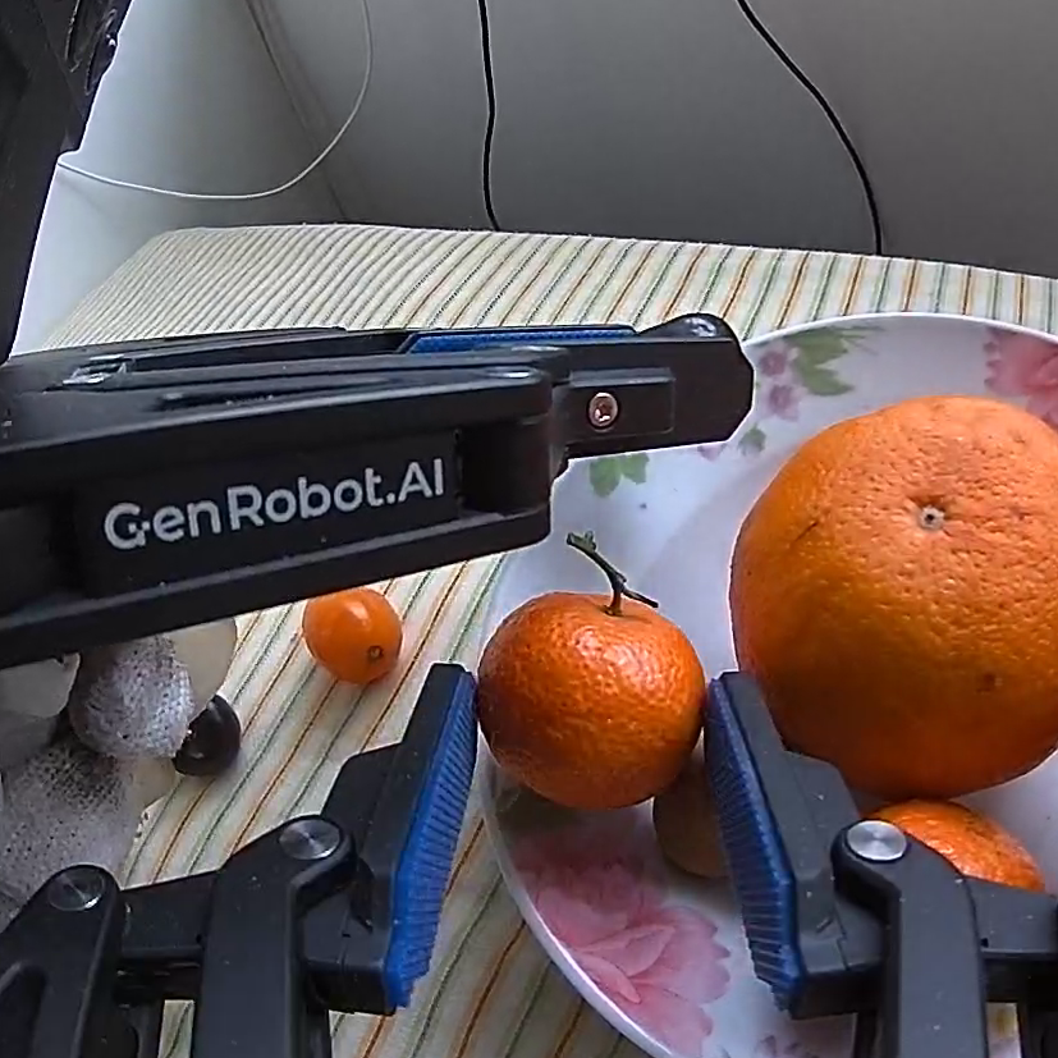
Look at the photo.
To put the small mandarin at column 957, row 828 at the image centre by turning the camera, should the camera turn left or right?
right
If this photo were converted to a disparity image with closer points shown lighter, which would be darker, the little brown fruit at column 690, row 824 or the kumquat at column 351, row 632?
the kumquat
If you numbered the small mandarin at column 957, row 828 and the little brown fruit at column 690, row 824 from left to right, which would get number 1: the little brown fruit at column 690, row 824 or the small mandarin at column 957, row 828?
the little brown fruit
A robot computes the horizontal offset from the kumquat at column 351, row 632 to the little brown fruit at column 690, row 824 in image pixels, with x increasing rightward. Is that offset positive or negative?
positive
If the kumquat at column 351, row 632 started tipping sideways toward the stemmed mandarin at column 591, row 695, which side of the kumquat at column 351, row 632, left or right as the camera sees it, would need a brace?
right
Which direction should the stemmed mandarin at column 591, row 695 be pushed, toward the camera or away from the camera, so it ends up the same distance from the lens as the kumquat at column 351, row 632?
away from the camera
